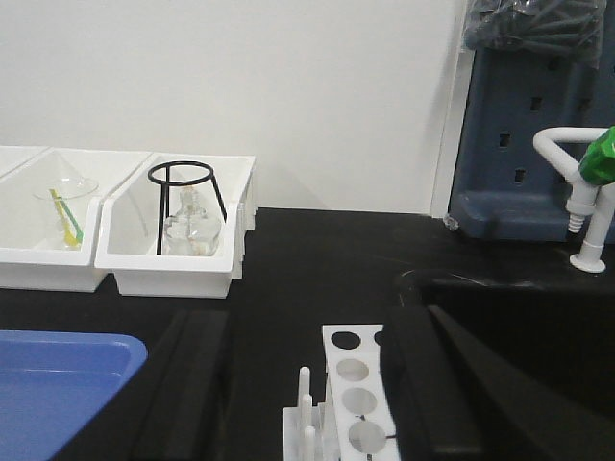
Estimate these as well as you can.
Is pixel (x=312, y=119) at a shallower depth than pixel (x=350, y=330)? no
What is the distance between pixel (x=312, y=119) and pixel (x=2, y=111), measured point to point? Straight line: 49.4 cm.
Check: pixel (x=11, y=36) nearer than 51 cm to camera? no
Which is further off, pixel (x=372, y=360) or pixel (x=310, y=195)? Probably pixel (x=310, y=195).
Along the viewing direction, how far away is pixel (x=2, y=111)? Looks like 76.1 cm.
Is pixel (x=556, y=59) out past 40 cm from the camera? yes
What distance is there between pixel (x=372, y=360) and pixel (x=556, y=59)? Roughly 54.0 cm in a straight line.
